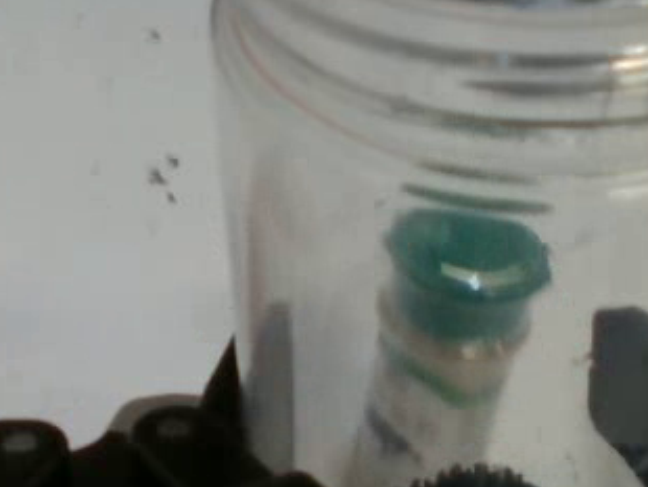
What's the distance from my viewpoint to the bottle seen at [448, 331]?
Looks like 12.4 centimeters.
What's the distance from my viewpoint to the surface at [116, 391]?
Looks like 38.4 centimeters.
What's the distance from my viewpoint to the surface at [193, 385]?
Looks like 38.6 centimeters.
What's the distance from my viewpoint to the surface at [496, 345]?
Looks like 12.5 centimeters.
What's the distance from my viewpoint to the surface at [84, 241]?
Looks like 43.1 centimeters.
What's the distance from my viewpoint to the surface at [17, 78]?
Looks like 49.7 centimeters.
